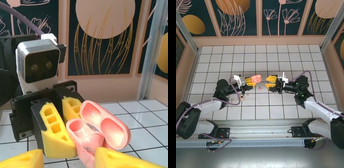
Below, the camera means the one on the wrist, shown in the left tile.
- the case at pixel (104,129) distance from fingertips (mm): 60
